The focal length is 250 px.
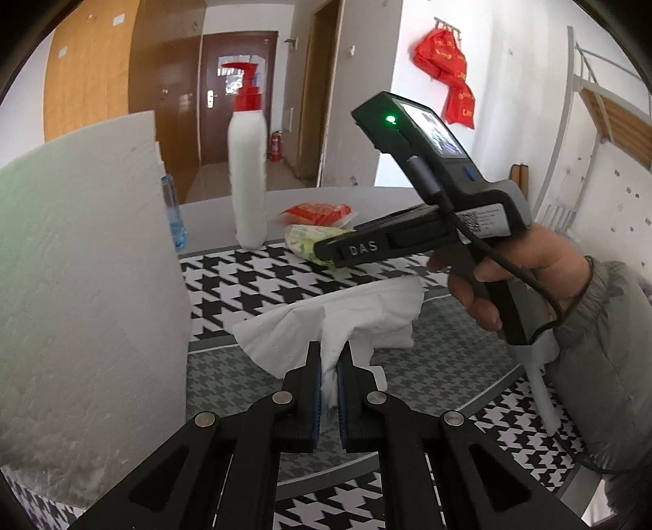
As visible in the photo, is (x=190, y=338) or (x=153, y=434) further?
(x=190, y=338)

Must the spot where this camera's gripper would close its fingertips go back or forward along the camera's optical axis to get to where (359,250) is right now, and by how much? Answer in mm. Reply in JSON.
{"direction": "forward", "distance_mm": 27}

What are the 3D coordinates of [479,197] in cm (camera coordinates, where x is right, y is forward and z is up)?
(7.6, 10.4, 4.3)

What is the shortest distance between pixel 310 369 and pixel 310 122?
273.3cm

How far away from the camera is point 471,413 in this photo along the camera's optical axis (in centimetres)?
14.4

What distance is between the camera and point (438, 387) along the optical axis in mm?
162

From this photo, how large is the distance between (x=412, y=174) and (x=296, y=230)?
0.496 ft

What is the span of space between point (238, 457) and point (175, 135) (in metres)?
2.359

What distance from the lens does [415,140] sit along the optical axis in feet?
0.377

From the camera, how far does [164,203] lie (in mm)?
134

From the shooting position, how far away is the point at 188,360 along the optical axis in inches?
6.26

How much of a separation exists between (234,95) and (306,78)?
132.2 cm

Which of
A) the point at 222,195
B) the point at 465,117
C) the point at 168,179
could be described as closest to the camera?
the point at 168,179

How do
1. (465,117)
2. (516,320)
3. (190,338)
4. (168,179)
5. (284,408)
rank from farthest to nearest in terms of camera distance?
(465,117)
(168,179)
(190,338)
(516,320)
(284,408)

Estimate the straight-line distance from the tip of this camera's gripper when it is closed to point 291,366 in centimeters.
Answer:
2.4

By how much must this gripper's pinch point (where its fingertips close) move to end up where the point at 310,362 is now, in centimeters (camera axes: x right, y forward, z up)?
(-0.7, -2.8, 0.2)

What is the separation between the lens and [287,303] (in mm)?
213

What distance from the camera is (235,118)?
186 millimetres

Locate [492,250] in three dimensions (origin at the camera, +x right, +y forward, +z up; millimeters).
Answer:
(79, 102, 16)

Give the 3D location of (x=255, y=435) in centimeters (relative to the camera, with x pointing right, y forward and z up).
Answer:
(-2.1, 6.1, -4.4)

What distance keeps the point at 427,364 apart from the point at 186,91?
9.940 feet

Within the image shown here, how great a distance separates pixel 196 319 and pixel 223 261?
3.18 inches

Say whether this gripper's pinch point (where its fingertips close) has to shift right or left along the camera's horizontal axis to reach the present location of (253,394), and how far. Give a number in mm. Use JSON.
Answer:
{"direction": "left", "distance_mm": 49}

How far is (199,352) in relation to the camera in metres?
0.165

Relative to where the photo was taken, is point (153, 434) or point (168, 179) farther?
point (168, 179)

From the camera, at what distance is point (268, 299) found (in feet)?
0.705

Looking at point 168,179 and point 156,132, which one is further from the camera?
point 156,132
